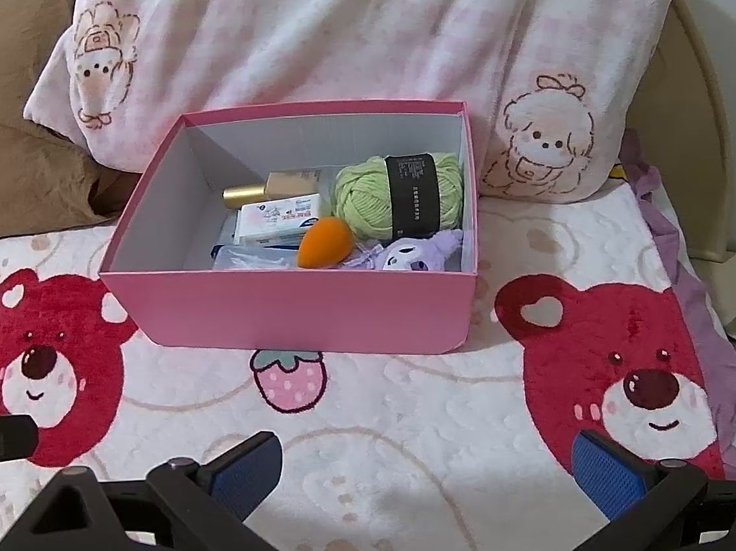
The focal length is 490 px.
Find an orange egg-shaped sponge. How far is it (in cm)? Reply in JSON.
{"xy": [328, 240], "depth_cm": 39.6}
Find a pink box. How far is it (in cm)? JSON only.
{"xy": [386, 320], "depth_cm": 35.6}
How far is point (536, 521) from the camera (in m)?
0.33
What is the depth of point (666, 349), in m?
0.40
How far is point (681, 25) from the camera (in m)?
0.46
